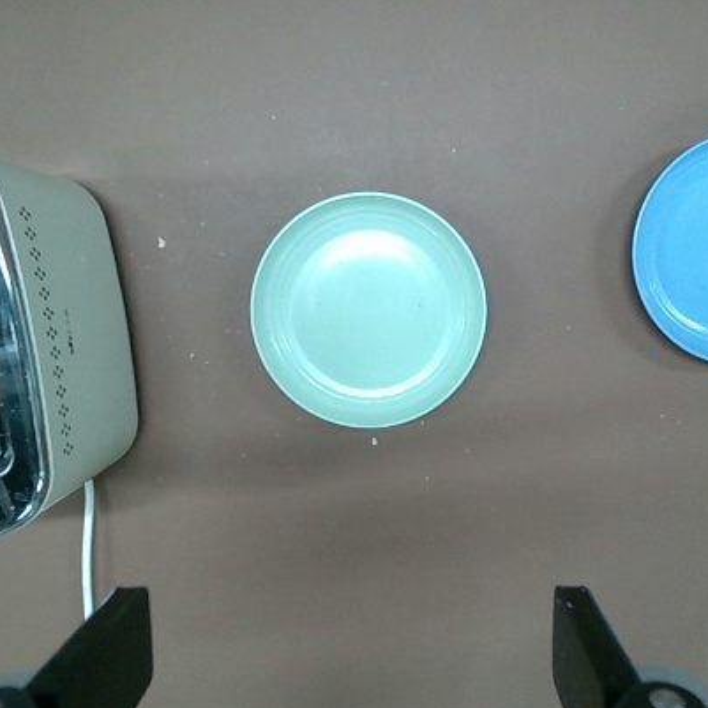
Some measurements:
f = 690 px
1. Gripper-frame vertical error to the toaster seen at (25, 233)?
0.108 metres up
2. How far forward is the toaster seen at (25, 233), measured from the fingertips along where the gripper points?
0.282 metres
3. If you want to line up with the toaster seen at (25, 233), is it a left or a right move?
left
